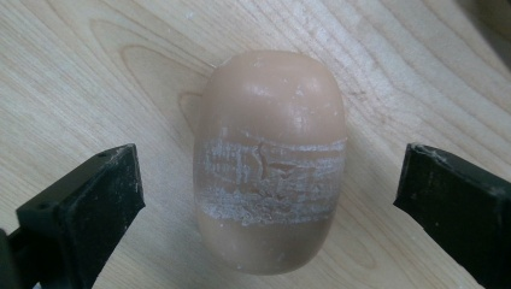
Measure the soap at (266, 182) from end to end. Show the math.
True span: about 7.2 cm
Opposite edges: (258, 274), (278, 52)
Apparent span = sqrt((278 - 258)^2 + (274 - 52)^2) = 223 px
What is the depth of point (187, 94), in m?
0.112
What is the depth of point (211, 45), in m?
0.106
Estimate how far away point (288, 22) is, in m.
0.104
